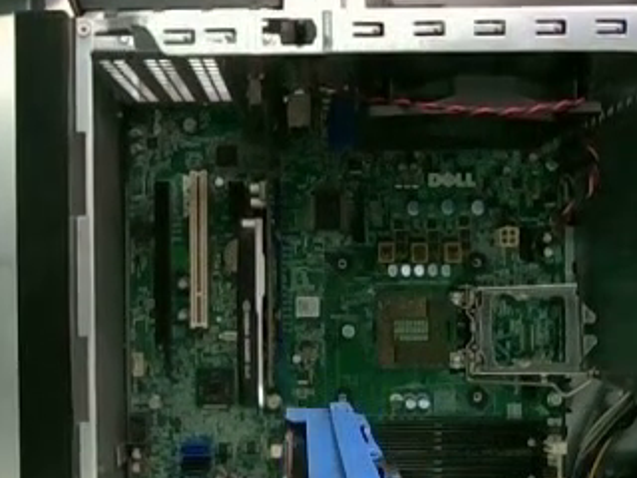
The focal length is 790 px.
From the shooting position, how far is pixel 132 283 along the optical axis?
1.427 feet

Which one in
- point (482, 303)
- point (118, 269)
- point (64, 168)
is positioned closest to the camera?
point (64, 168)

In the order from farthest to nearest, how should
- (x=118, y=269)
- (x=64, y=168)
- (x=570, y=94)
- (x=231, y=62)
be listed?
1. (x=118, y=269)
2. (x=231, y=62)
3. (x=570, y=94)
4. (x=64, y=168)

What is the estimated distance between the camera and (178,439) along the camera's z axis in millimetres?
432

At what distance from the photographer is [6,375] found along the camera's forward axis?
0.450 meters

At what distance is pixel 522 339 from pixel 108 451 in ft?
0.757

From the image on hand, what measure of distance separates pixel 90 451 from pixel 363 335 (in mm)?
190

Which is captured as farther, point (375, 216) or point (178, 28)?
point (375, 216)

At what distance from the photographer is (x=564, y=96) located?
0.997 ft

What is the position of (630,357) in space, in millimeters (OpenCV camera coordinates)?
(147, 56, 371)

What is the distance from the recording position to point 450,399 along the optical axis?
17.19 inches

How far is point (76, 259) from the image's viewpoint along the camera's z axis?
28.8 centimetres

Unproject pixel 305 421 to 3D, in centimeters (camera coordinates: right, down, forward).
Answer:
(-0.4, 5.3, 22.6)

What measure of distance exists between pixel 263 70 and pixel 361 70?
5.1 centimetres

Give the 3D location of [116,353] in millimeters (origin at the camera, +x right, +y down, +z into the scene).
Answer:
(-106, 60, 408)

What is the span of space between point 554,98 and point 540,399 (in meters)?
0.199

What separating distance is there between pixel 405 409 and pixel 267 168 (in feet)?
0.509

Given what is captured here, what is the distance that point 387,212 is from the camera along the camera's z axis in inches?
17.37

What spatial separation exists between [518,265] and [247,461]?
18.6 centimetres

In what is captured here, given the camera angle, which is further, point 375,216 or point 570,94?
point 375,216

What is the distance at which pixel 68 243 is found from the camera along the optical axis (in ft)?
0.932

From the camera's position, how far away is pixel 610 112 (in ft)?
1.307

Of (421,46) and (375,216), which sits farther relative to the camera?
(375,216)
